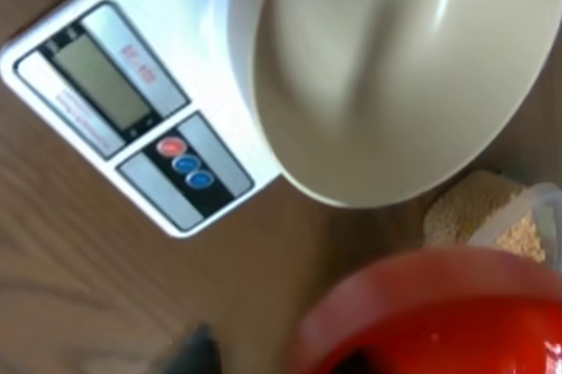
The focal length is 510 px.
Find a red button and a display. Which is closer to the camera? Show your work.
Red button: pixel (172, 146), depth ≈ 28.0 cm
Display: pixel (79, 58), depth ≈ 23.5 cm
Comparison: 23.5 < 28.0
Closer: display
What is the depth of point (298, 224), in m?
0.382
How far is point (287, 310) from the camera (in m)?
0.429
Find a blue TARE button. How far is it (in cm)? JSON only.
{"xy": [201, 180], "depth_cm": 30.0}
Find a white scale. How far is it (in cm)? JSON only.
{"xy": [118, 66], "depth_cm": 24.4}
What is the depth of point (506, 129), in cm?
44.4
